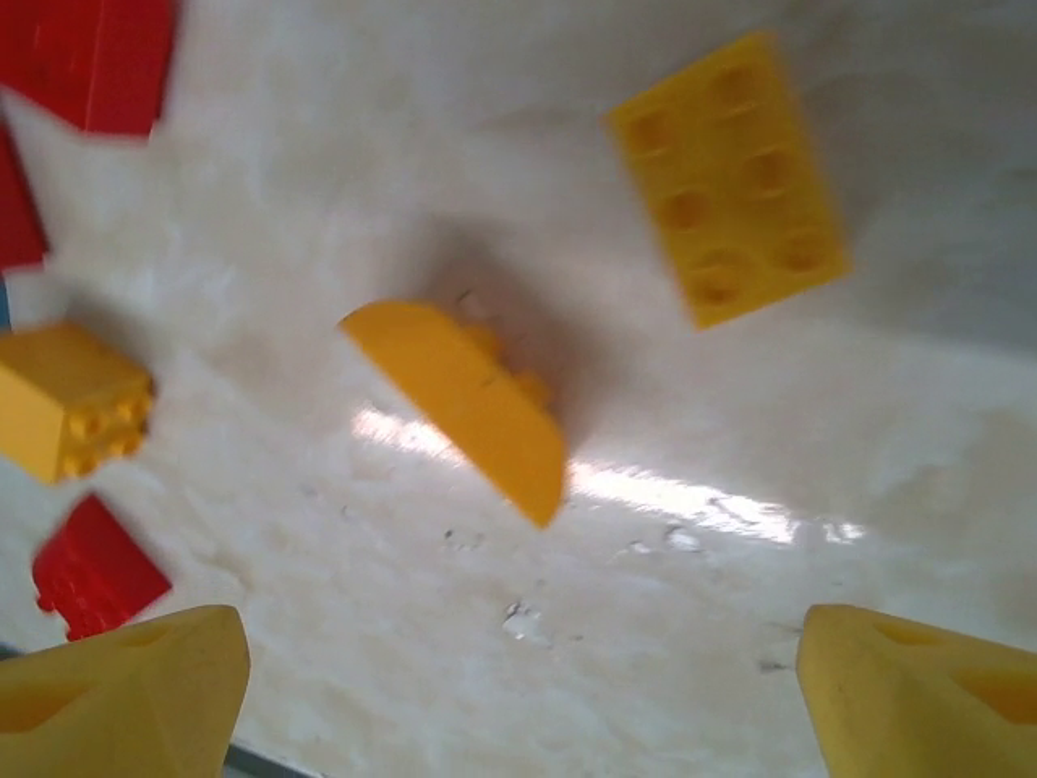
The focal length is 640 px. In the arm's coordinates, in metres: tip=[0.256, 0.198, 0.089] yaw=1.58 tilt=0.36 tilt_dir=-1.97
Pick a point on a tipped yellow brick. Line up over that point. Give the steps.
Tipped yellow brick: at (462, 409)
Where the gripper would land: (621, 444)
Offset right in the picture ≈ -0.030 m
Offset up in the picture ≈ 0.017 m
Picture right, in the arm's axes = (cos(yaw), sin(yaw)) = (cos(1.58), sin(1.58)) = (-0.009, 1.000)
Picture up, in the arm's axes = (-sin(yaw), cos(yaw)) = (-1.000, -0.009)
Move = offset right * picture right + offset up * picture up = -0.030 * (-0.009, 1.000) + 0.017 * (-1.000, -0.009) = (-0.017, -0.030) m
New position = tip + move = (0.256, 0.198) + (-0.017, -0.030) = (0.239, 0.168) m
Length of the move = sqrt((-0.017)^2 + (-0.030)^2) = 0.034 m
Already lined up (within 0.02 m)? 0.034 >= 0.02, so no
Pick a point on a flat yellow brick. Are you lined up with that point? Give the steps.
Flat yellow brick: at (729, 175)
Where the gripper would land: (621, 444)
Offset right in the picture ≈ 0.022 m
Offset up in the picture ≈ 0.066 m
Picture right, in the arm's axes = (cos(yaw), sin(yaw)) = (cos(1.58), sin(1.58)) = (-0.009, 1.000)
Picture up, in the arm's axes = (-sin(yaw), cos(yaw)) = (-1.000, -0.009)
Move = offset right * picture right + offset up * picture up = 0.022 * (-0.009, 1.000) + 0.066 * (-1.000, -0.009) = (-0.066, 0.021) m
New position = tip + move = (0.256, 0.198) + (-0.066, 0.021) = (0.190, 0.219) m
Length of the move = sqrt((-0.066)^2 + 0.021^2) = 0.069 m
Lined up (within 0.02 m)? 0.069 >= 0.02, so no
